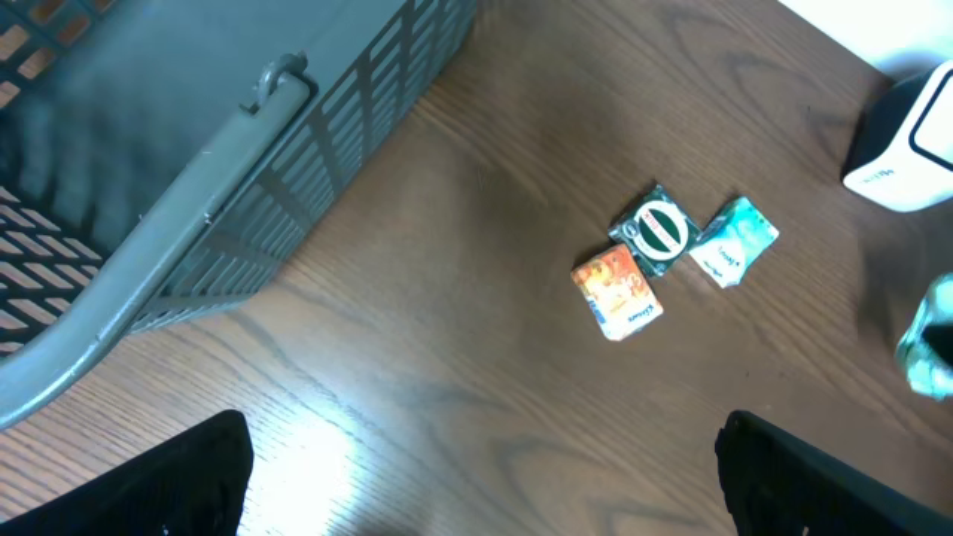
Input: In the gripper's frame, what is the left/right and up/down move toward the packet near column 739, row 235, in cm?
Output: right by 24.3 centimetres / down by 9.9 centimetres
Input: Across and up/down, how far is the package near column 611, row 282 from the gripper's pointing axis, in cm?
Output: right by 11.6 centimetres / down by 12.7 centimetres
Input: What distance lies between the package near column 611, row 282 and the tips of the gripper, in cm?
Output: 35.4 centimetres
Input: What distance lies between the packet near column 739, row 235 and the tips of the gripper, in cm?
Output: 43.6 centimetres
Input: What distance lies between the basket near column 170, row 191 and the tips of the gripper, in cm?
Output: 15.3 centimetres
